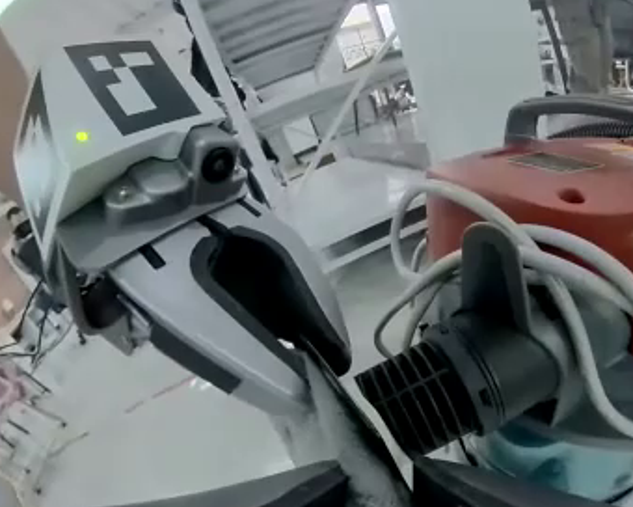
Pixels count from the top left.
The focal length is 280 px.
The estimated depth of the spot at column 555, row 269 from the camera is 8.3 centimeters.
The estimated depth of the spot at column 488, row 71 from the camera is 51.4 centimeters.
The estimated depth of the spot at column 524, row 140 from the camera is 20.0 centimeters.
The estimated depth of the spot at column 581, row 232 from the camera is 8.7 centimeters.
The estimated depth of the spot at column 388, row 150 from the camera is 155.2 centimeters.
The estimated depth of the spot at column 339, row 191 from the camera is 141.6 centimeters.
As the crow flies, the spot at column 339, row 191 to the spot at column 581, row 232 is 136.1 centimeters.
The camera depth at the spot at column 375, row 280 is 92.7 centimeters.
